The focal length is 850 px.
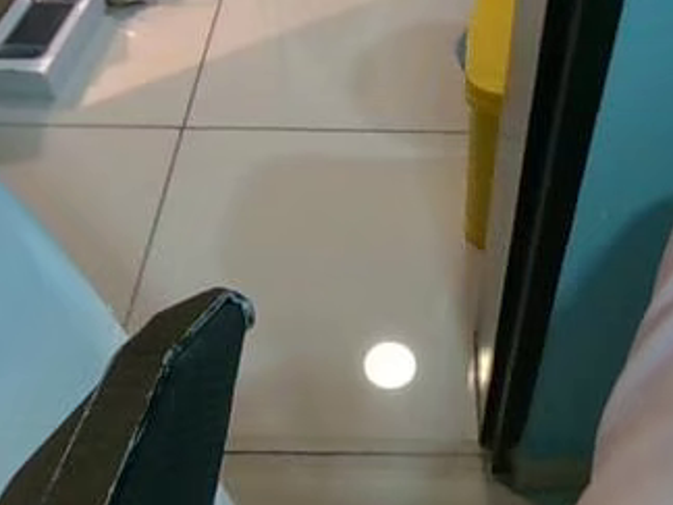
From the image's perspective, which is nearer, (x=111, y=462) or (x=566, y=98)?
(x=111, y=462)

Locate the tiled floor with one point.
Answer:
(316, 67)

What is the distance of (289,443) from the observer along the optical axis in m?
0.978

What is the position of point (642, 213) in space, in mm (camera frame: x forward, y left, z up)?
(577, -215, 28)

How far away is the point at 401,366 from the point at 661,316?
0.653 metres

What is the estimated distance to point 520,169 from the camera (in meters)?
0.600

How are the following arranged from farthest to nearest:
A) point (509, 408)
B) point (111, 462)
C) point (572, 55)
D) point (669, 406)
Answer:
point (509, 408) → point (572, 55) → point (669, 406) → point (111, 462)

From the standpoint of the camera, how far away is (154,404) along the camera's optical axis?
0.084 metres

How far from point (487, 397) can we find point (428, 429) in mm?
122

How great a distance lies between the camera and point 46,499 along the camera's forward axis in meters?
0.075

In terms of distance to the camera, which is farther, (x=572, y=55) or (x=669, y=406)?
(x=572, y=55)

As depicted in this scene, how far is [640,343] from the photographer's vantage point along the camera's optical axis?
0.396 m

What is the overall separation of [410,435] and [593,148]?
0.522 m

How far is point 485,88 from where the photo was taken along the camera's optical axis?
885mm

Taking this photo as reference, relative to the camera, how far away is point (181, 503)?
0.291 ft

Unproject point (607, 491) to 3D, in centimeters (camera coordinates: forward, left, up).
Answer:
(34.3, -11.1, -9.8)

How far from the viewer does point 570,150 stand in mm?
536

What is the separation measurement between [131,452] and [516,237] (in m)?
0.606
